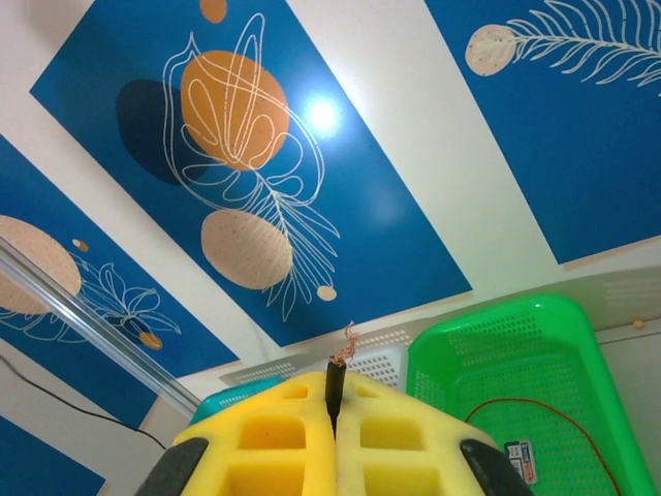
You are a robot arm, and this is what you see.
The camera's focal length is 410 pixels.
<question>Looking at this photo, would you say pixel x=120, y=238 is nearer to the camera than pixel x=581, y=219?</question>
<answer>No</answer>
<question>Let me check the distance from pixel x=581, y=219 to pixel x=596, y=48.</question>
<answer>Around 206 mm</answer>
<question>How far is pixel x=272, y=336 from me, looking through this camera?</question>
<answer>Around 828 mm</answer>
